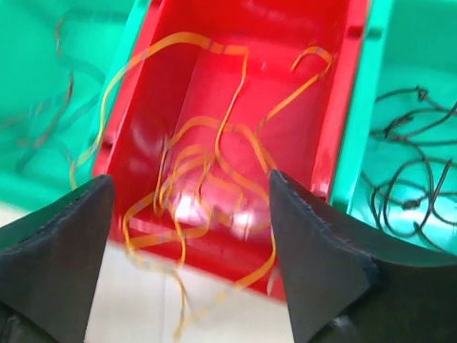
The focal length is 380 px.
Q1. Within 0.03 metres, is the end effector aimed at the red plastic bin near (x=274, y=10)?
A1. nope

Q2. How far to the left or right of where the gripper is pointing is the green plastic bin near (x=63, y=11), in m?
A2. left 0.114 metres

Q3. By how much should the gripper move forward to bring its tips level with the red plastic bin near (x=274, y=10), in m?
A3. 0.124 metres

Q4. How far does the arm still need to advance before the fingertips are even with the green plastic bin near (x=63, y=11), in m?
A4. 0.205 metres

